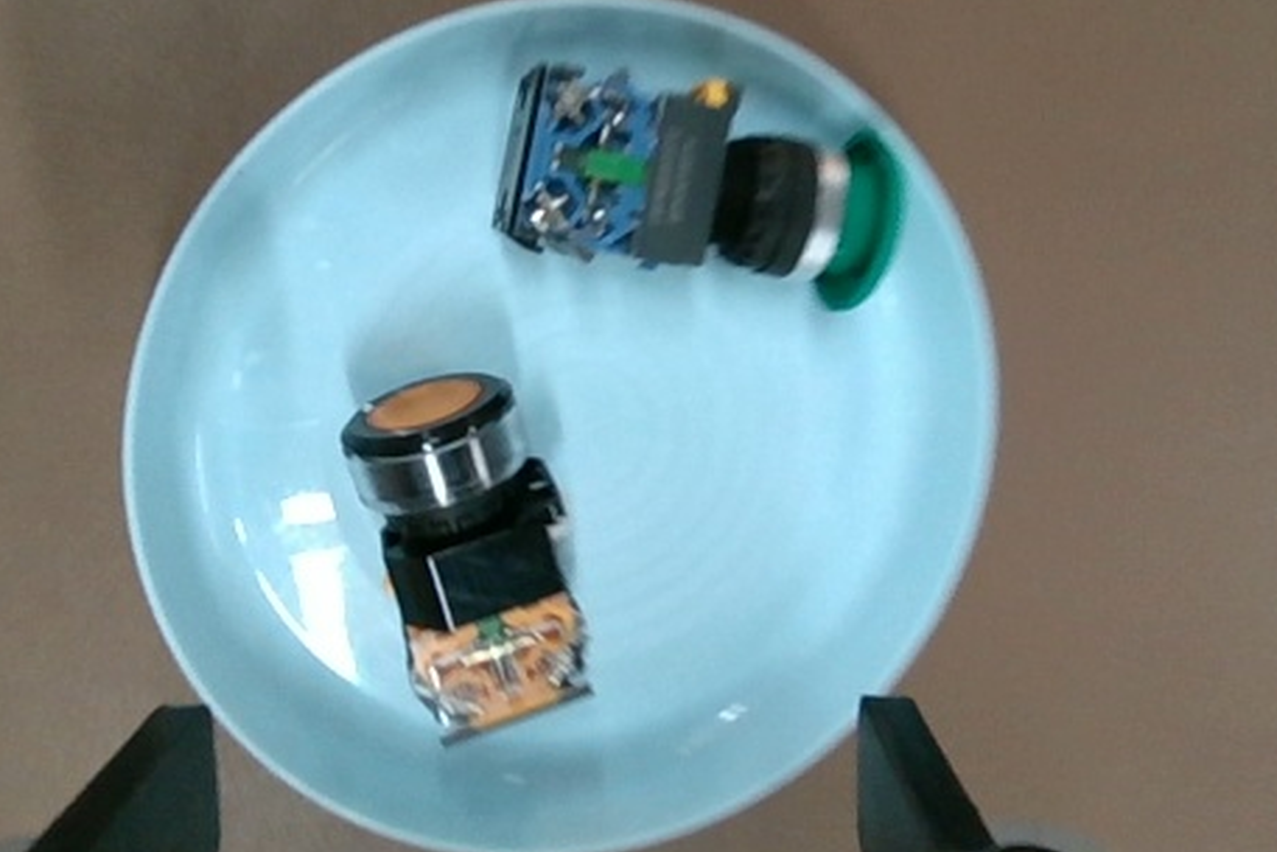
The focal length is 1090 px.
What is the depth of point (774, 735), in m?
0.261
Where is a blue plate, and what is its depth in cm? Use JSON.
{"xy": [765, 461], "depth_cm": 25.6}
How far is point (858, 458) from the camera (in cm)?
26.2
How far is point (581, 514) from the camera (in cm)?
24.7
